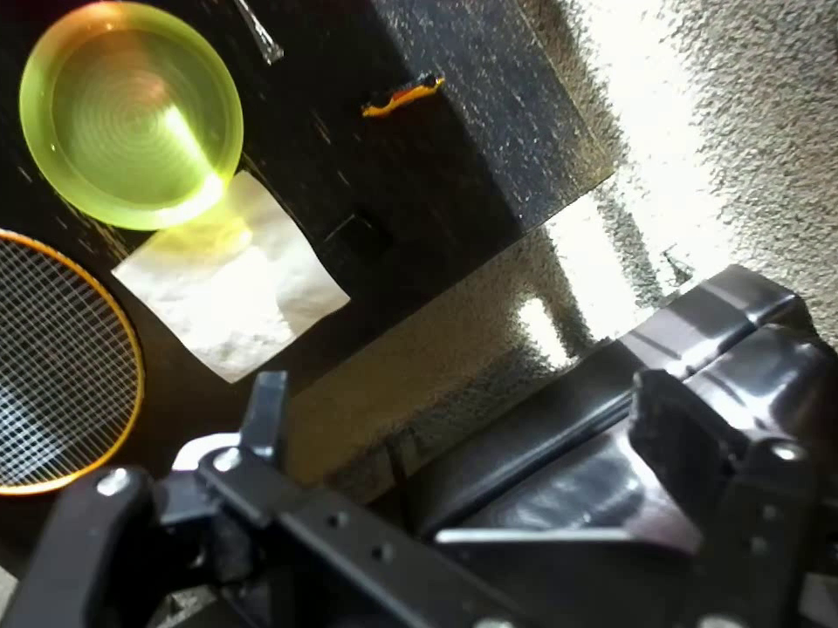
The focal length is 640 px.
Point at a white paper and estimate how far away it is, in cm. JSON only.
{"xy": [233, 296], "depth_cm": 62.7}
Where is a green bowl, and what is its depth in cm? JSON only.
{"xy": [131, 113], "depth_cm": 55.6}
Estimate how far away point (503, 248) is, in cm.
61.9
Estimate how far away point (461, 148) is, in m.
0.584
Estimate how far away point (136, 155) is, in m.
0.570
